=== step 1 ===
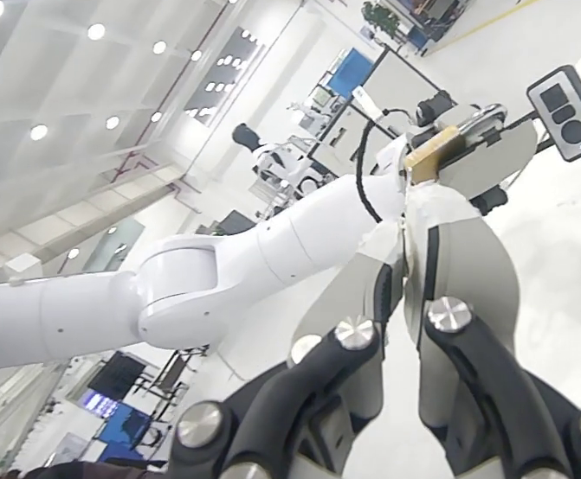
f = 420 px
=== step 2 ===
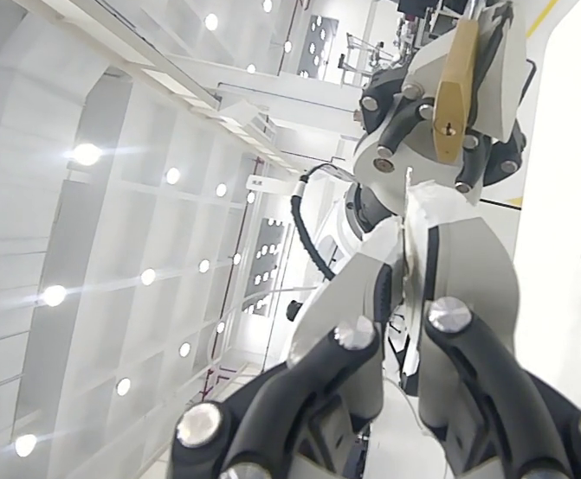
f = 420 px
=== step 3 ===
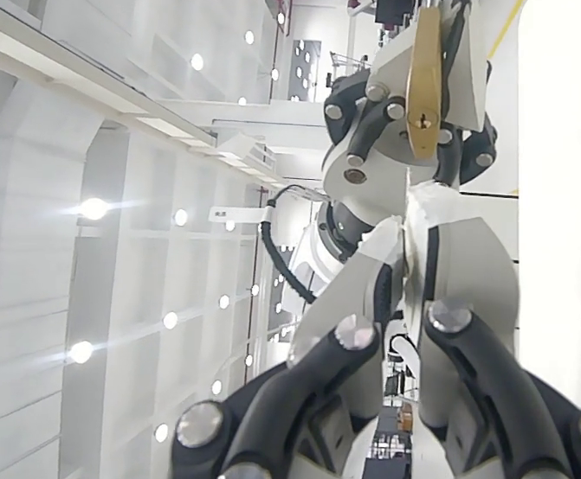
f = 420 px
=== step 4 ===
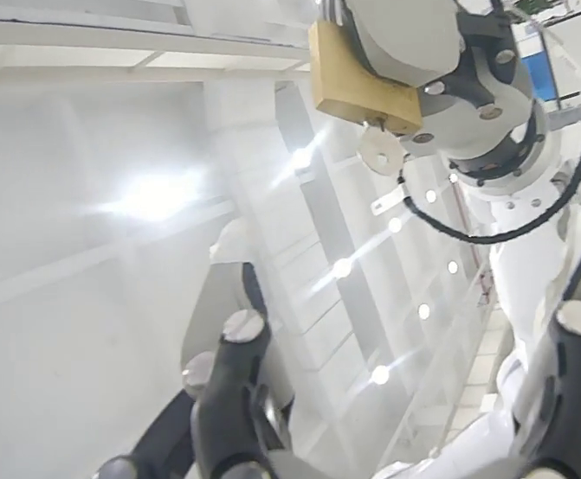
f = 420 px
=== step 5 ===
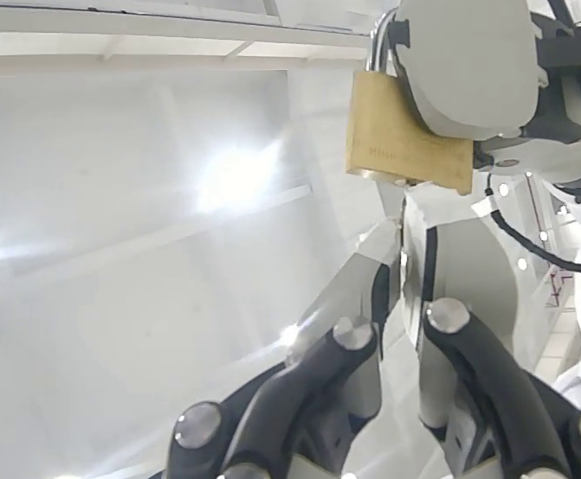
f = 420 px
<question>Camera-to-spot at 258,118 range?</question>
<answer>3.83 m</answer>
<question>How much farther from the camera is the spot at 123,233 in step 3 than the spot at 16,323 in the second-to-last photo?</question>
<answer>1.40 m</answer>
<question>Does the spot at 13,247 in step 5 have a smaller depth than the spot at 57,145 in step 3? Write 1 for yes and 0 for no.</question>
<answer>1</answer>
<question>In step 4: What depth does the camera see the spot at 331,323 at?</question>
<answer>4.25 m</answer>
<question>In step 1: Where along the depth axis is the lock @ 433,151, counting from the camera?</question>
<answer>0.21 m</answer>
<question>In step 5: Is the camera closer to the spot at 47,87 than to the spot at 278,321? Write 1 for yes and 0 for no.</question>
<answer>1</answer>
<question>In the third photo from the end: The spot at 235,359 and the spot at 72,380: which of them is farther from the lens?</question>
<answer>The spot at 235,359</answer>
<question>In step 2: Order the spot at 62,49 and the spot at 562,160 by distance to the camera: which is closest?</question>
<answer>The spot at 562,160</answer>
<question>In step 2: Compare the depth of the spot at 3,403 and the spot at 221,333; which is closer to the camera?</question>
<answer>The spot at 3,403</answer>
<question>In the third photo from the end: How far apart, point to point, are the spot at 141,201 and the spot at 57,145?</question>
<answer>1.10 m</answer>
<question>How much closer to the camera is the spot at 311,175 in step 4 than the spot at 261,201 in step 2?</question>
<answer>1.98 m</answer>
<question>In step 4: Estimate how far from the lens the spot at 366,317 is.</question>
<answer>4.68 m</answer>
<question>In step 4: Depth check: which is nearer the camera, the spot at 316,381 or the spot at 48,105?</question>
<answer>The spot at 48,105</answer>
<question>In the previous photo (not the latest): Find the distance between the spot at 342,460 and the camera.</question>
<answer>4.23 m</answer>
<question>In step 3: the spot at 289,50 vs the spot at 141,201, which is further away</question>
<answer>The spot at 289,50</answer>
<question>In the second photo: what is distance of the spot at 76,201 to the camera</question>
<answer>3.87 m</answer>
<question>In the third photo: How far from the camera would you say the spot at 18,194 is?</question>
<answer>3.21 m</answer>
